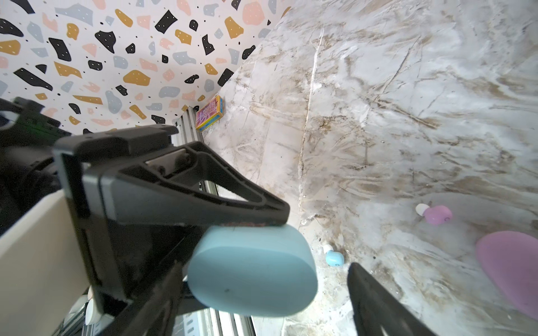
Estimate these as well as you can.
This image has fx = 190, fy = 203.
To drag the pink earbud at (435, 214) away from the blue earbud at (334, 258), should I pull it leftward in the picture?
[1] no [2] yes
[1]
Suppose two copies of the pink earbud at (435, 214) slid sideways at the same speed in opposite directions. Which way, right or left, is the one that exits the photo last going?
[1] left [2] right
[1]
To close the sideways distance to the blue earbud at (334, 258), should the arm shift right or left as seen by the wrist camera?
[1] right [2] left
[1]
